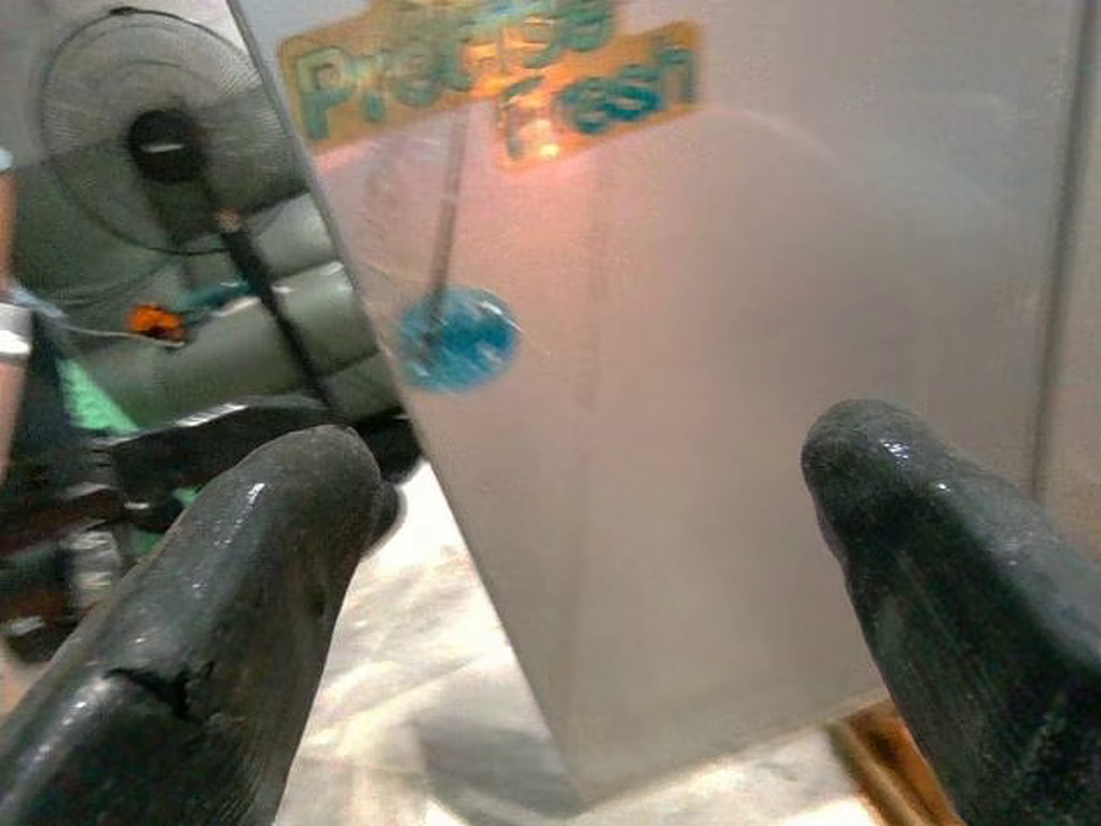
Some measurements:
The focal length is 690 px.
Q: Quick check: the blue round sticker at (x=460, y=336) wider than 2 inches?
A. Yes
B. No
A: A.
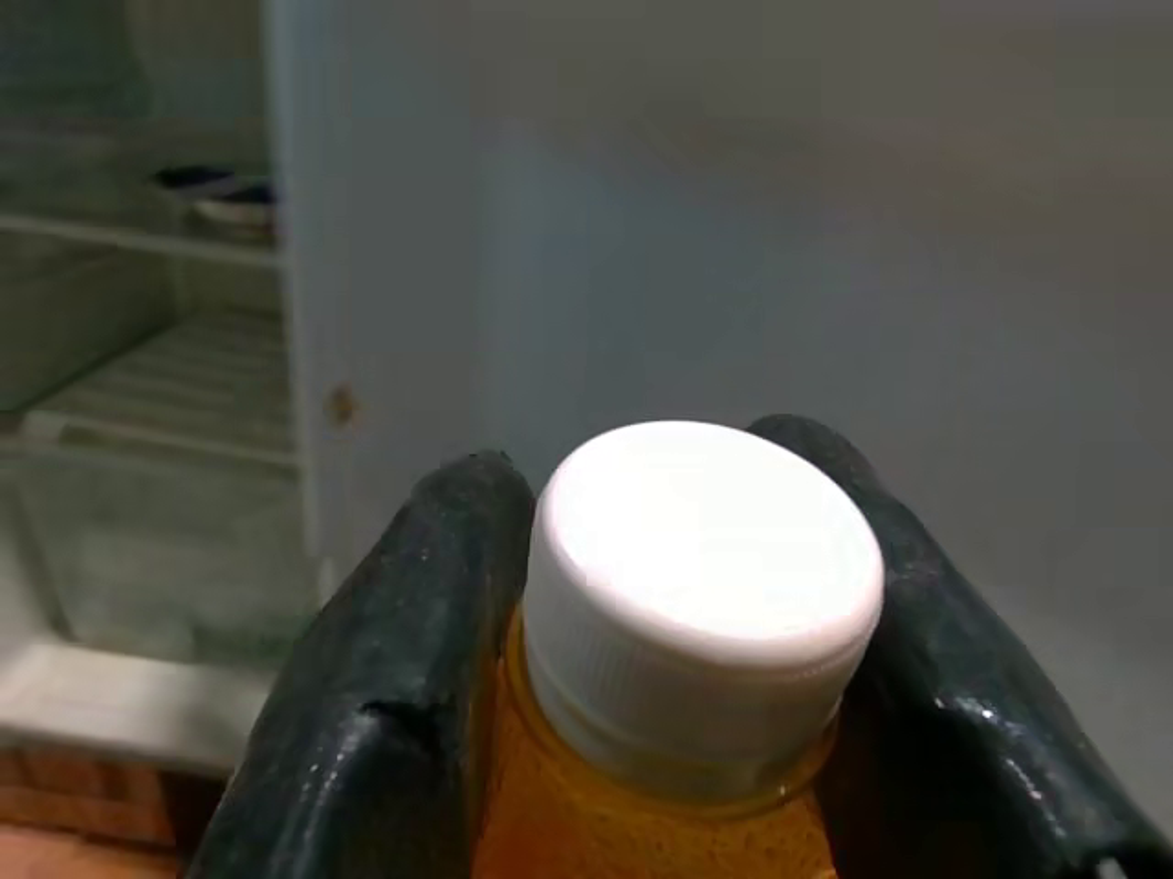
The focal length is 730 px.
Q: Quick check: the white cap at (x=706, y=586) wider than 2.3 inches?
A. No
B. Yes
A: A.
